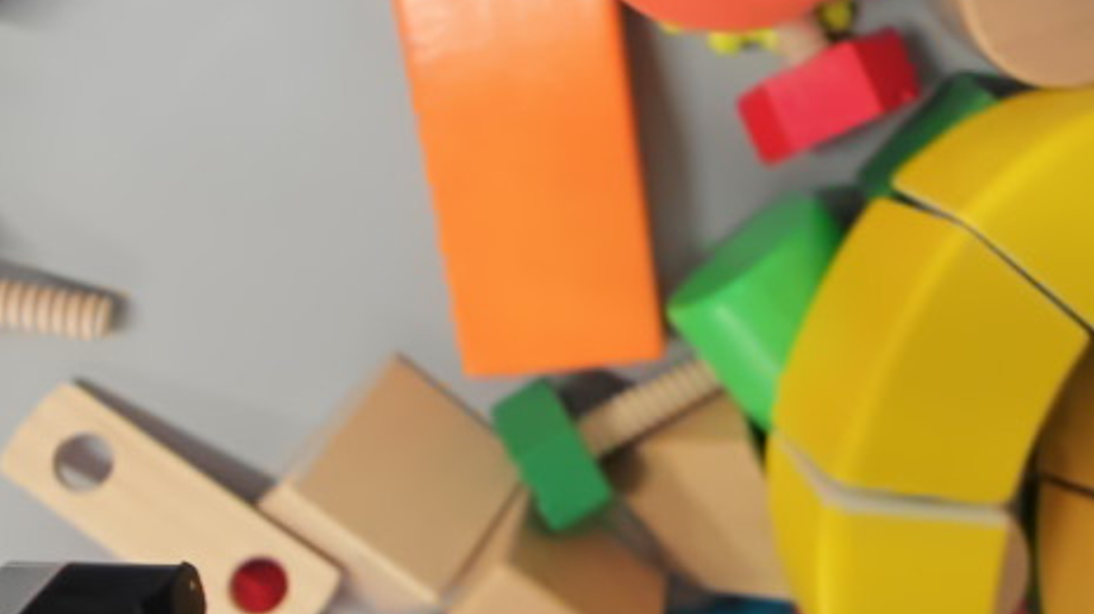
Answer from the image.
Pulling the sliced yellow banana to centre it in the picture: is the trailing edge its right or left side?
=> Right.
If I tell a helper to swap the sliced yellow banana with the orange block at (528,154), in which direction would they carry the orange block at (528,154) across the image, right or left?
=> Right.
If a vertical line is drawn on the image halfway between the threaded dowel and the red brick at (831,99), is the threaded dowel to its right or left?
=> Left.
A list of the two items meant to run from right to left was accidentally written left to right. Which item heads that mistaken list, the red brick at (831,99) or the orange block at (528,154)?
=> The orange block.
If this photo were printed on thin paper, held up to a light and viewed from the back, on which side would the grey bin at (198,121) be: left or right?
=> Right.
